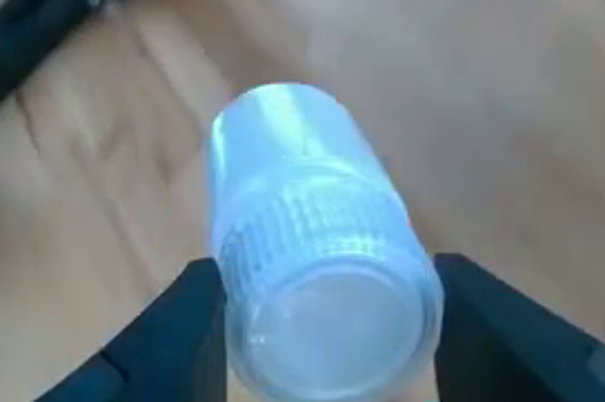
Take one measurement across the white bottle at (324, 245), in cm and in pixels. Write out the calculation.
Physical size ≈ 2.8 cm
Edge pixels: (222, 264), (410, 230)
Size in the image = sqrt((410 - 222)^2 + (264 - 230)^2) = 191 px
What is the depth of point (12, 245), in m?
0.564
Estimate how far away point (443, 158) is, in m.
0.413
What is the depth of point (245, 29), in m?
0.511
